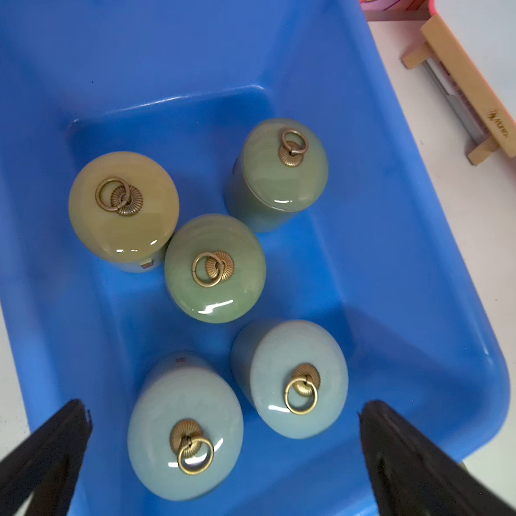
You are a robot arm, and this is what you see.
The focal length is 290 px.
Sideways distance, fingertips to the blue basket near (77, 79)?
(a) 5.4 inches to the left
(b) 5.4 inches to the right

a

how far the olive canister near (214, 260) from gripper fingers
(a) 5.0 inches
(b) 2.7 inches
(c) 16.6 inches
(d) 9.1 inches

a

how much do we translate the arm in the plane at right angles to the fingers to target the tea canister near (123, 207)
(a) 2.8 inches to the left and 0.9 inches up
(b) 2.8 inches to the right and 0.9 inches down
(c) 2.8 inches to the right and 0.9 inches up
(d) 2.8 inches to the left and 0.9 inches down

a

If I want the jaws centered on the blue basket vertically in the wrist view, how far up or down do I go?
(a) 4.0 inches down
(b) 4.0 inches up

b

